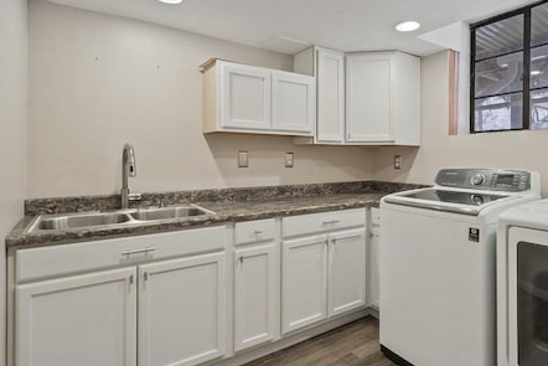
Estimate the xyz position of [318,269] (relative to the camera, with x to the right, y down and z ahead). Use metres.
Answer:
(0.31, 0.57, 2.29)

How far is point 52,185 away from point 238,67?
1.31 m

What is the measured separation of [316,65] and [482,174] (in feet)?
4.83

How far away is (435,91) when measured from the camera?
2658 millimetres

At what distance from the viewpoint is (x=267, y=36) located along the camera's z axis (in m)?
2.47

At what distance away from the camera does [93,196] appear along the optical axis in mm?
2261

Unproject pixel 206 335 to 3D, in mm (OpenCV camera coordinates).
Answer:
(-342, 814, 1958)

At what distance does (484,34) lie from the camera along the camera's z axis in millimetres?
2375

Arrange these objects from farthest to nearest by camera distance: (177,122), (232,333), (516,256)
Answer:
1. (177,122)
2. (232,333)
3. (516,256)

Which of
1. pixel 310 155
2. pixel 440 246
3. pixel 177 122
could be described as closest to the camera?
pixel 440 246

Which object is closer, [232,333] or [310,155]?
[232,333]

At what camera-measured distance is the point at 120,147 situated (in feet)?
7.61

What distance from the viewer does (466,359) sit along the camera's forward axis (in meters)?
1.57

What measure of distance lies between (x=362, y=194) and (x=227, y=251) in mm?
1540

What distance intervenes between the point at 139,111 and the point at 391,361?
2.24 m

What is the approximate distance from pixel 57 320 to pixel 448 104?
278 cm

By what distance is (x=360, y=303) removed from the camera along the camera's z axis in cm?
249

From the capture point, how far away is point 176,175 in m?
2.49

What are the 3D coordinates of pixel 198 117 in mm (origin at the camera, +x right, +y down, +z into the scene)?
(-520, -485, 2537)

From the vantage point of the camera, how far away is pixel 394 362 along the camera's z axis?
6.61ft

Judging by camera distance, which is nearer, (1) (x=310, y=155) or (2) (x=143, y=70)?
(2) (x=143, y=70)

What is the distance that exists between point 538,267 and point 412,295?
2.31 ft

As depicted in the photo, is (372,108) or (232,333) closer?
(232,333)
